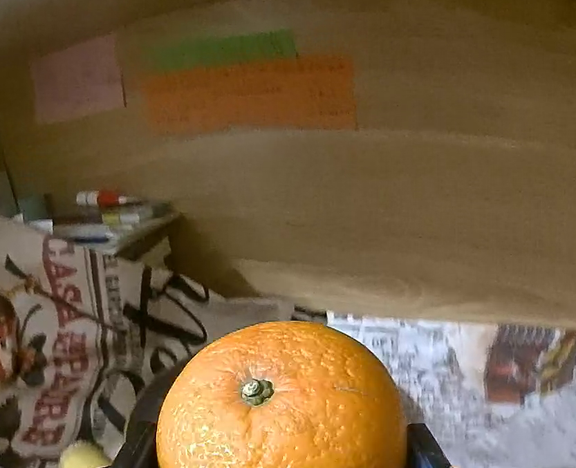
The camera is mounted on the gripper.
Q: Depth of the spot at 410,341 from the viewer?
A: ~39.0 centimetres
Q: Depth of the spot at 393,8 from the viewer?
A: ~31.0 centimetres
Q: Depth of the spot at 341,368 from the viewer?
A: ~9.4 centimetres
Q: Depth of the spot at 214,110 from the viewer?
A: ~39.3 centimetres
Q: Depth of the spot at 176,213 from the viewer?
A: ~43.9 centimetres
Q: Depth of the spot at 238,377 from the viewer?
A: ~9.4 centimetres
